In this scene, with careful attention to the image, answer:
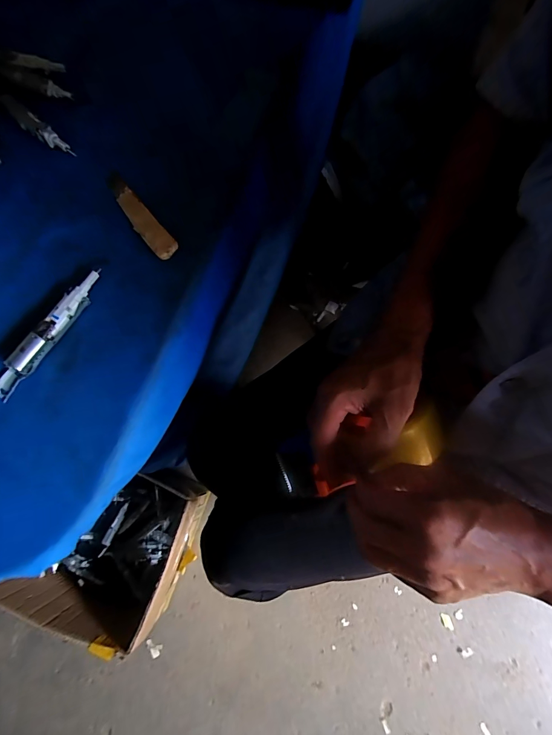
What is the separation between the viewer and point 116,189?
34.1cm

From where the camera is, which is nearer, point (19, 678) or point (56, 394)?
point (56, 394)

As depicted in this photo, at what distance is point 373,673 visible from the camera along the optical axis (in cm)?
75.8

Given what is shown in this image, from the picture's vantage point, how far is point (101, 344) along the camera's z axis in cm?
30.1

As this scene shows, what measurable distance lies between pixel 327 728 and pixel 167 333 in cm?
92.2

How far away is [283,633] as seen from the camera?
2.559 ft

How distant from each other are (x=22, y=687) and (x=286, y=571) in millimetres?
856

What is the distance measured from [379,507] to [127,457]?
21.2cm

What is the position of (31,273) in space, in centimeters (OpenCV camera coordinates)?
(-23.4, -9.0, 32.3)

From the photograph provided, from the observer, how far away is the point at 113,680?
0.762m

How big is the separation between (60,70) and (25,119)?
7.7 centimetres

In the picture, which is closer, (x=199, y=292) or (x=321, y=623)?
(x=199, y=292)

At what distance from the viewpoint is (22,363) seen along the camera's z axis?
0.282 meters

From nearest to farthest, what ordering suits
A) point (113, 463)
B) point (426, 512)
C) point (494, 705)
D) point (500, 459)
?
point (426, 512)
point (113, 463)
point (500, 459)
point (494, 705)

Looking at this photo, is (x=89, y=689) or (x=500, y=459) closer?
(x=500, y=459)

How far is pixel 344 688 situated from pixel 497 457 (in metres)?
0.759

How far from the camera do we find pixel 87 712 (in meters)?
0.744

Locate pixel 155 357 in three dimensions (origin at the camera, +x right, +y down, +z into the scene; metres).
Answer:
(-0.107, -0.009, 0.301)

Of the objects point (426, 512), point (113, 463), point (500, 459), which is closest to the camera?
point (426, 512)

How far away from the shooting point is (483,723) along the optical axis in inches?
28.43

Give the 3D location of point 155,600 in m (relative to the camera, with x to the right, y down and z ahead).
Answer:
(-0.222, 0.428, 0.627)

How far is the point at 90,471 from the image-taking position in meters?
0.275

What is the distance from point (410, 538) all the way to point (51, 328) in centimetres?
32.5
